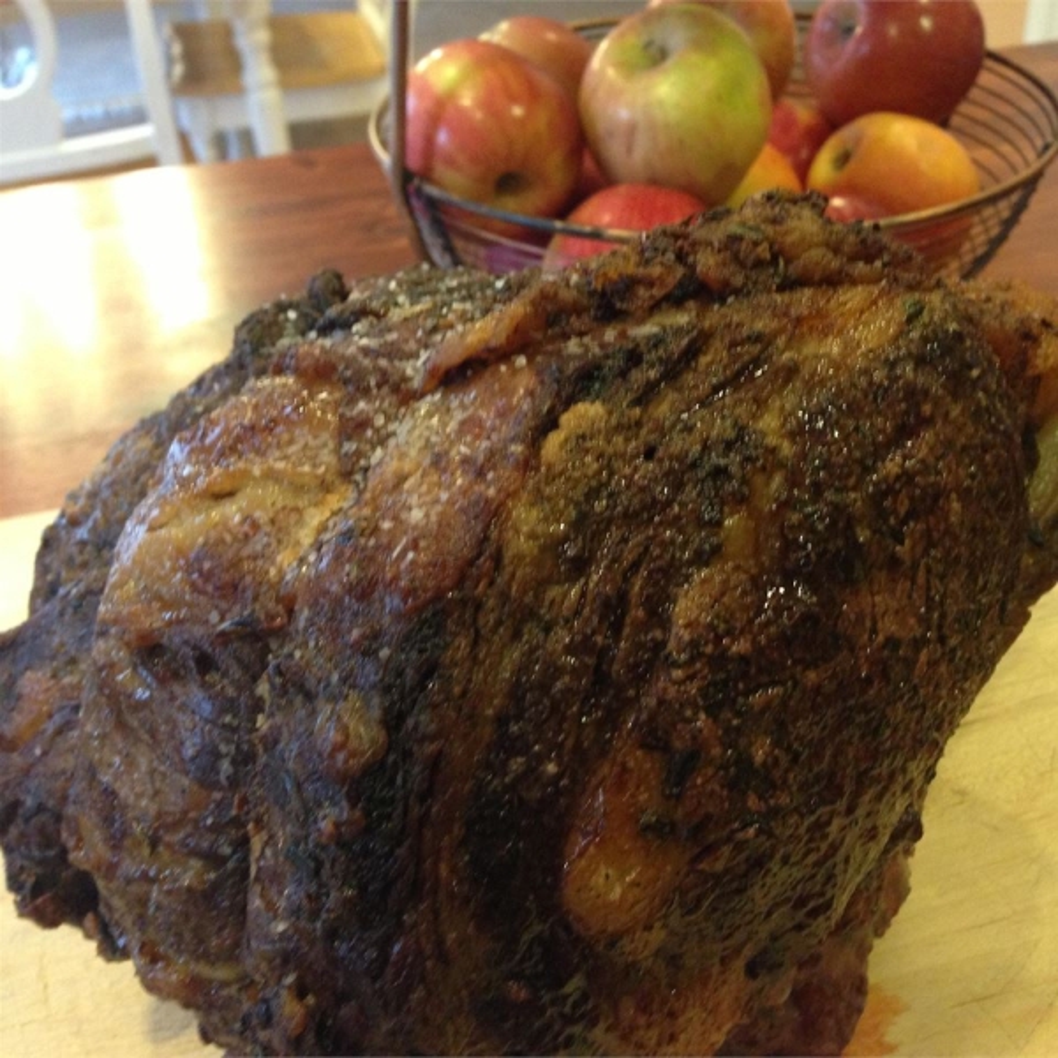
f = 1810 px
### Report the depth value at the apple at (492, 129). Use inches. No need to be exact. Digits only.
29

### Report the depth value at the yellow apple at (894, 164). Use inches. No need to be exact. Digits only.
30

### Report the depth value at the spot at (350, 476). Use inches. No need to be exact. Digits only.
19

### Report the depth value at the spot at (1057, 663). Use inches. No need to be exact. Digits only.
25

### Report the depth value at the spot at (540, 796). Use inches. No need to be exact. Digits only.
19

